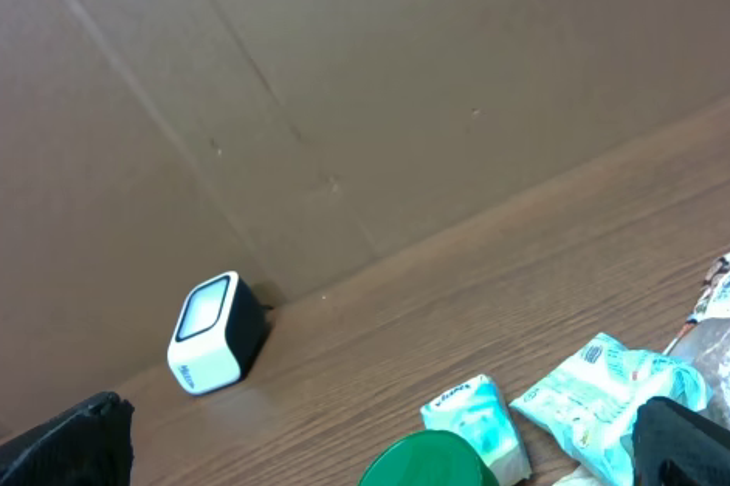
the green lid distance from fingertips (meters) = 0.142
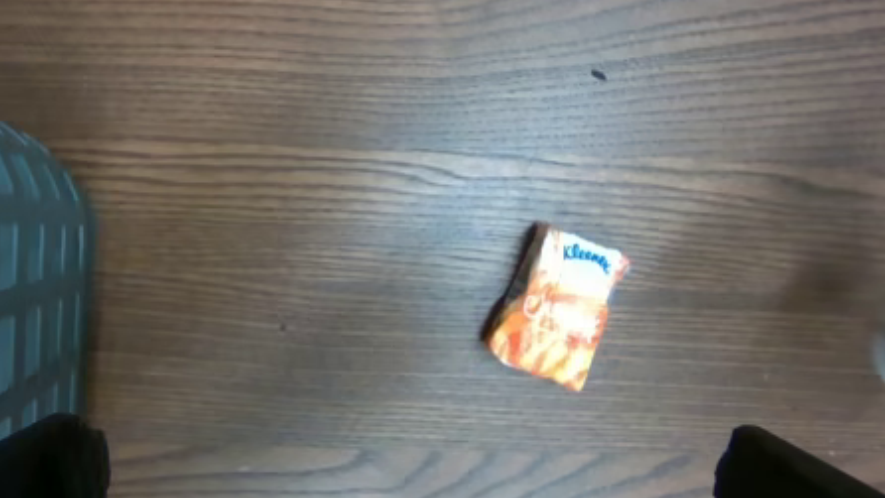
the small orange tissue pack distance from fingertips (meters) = 0.241
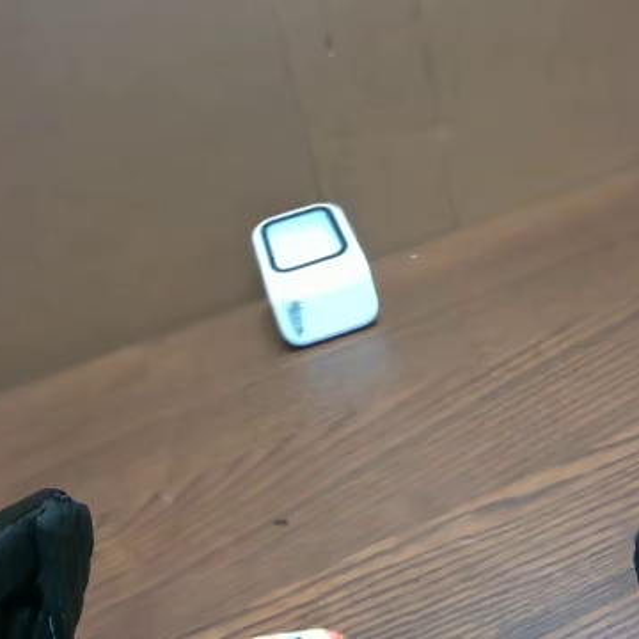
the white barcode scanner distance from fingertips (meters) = 0.414
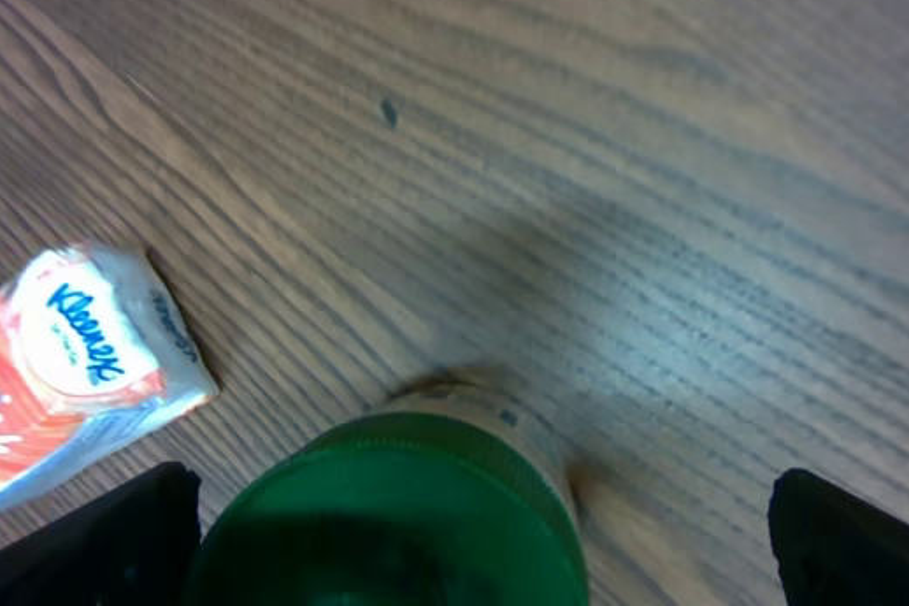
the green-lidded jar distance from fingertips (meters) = 0.016
